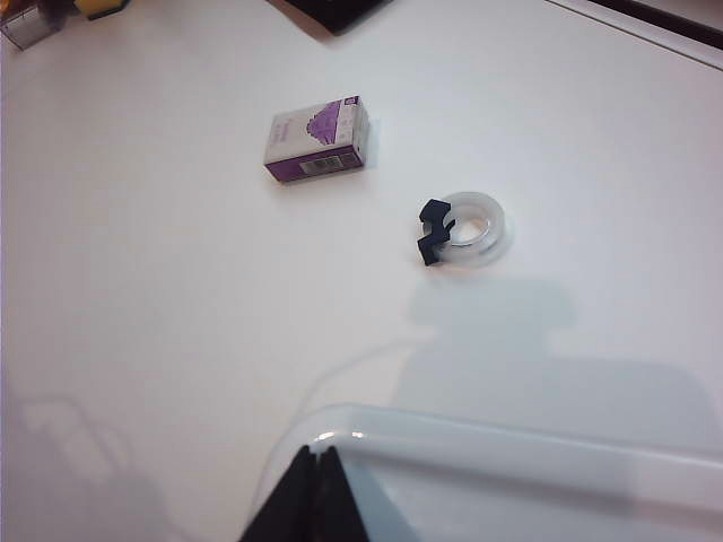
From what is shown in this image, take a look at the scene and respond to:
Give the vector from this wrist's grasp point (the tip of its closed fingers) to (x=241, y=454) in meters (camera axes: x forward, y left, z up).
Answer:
(0.198, 0.063, -0.068)

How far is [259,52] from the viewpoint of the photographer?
0.549 metres

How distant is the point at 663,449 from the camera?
0.721ft

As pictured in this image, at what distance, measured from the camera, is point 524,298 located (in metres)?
0.284

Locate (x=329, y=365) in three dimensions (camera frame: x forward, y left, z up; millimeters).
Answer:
(305, 23, -57)

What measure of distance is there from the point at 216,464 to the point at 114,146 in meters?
0.395

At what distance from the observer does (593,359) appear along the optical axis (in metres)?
0.253

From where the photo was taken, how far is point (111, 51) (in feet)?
2.297

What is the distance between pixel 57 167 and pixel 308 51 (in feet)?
1.010

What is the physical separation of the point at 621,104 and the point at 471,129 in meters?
0.097

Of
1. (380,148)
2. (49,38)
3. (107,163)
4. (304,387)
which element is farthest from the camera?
(49,38)

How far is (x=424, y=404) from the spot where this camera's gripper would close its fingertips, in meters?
0.182

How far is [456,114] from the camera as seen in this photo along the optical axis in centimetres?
38.6

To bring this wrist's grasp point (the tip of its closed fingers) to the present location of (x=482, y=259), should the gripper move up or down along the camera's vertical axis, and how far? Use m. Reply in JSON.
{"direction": "up", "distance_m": 0.043}

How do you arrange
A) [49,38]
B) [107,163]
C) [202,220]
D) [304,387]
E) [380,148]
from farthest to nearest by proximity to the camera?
1. [49,38]
2. [107,163]
3. [202,220]
4. [380,148]
5. [304,387]

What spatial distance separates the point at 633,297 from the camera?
0.263 m

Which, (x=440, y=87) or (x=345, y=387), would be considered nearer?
(x=345, y=387)

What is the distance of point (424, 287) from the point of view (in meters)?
0.311

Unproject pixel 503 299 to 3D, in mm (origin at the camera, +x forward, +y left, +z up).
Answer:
(288, -76, -17)

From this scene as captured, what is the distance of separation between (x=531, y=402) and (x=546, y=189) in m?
0.137

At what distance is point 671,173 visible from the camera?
0.294 m

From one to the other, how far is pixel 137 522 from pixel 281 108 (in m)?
0.348

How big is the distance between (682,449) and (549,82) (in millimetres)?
258

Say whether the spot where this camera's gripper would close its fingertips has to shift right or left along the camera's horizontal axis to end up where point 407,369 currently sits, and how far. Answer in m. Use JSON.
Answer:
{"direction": "right", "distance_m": 0.031}

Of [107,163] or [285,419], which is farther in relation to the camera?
[107,163]

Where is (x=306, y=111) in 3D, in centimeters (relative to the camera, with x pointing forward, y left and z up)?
(40.7, 4.8, 12.5)

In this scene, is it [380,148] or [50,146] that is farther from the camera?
[50,146]
